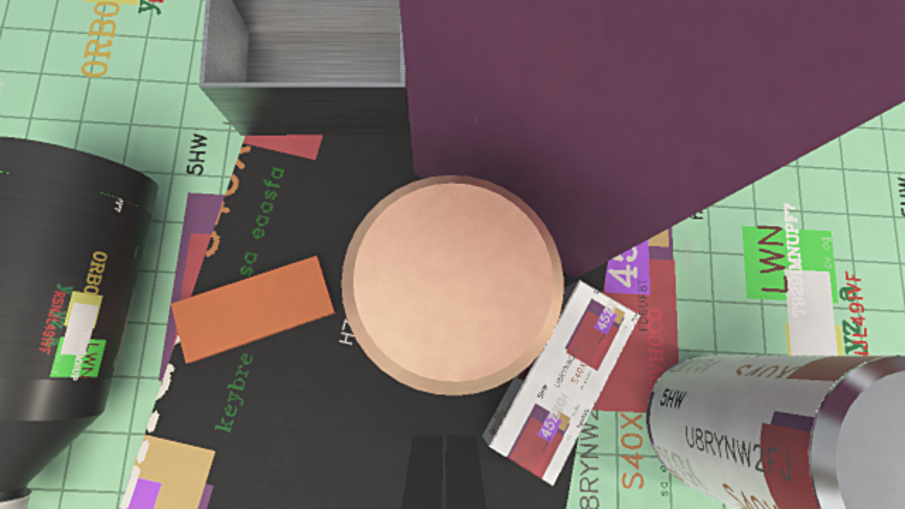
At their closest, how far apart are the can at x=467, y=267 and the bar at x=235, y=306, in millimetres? 23 millimeters.
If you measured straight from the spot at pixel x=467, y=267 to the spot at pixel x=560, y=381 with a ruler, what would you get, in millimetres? 109 millimeters.
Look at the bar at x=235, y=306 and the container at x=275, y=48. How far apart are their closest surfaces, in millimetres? 69 millimeters.
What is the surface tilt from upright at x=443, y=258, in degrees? 90°.
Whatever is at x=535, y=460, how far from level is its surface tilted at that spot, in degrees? 0°.
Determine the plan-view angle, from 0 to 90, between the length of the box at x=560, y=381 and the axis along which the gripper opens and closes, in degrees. 60°.
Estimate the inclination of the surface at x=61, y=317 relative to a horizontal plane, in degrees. 50°.
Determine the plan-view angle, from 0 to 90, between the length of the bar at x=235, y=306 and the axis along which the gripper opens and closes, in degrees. 20°.
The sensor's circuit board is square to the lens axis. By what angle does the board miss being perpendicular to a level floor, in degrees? 78°.
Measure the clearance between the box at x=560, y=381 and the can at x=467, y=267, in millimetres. 15 millimeters.
